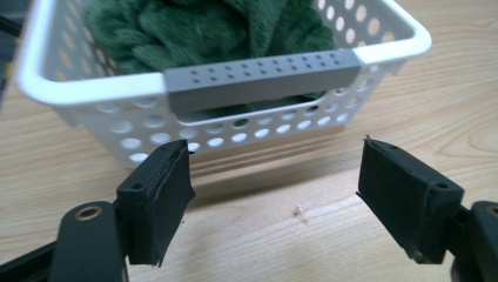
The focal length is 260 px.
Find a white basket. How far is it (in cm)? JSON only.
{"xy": [121, 105], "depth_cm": 9.7}
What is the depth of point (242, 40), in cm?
14.1
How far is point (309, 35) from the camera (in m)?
0.150
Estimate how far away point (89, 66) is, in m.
0.145
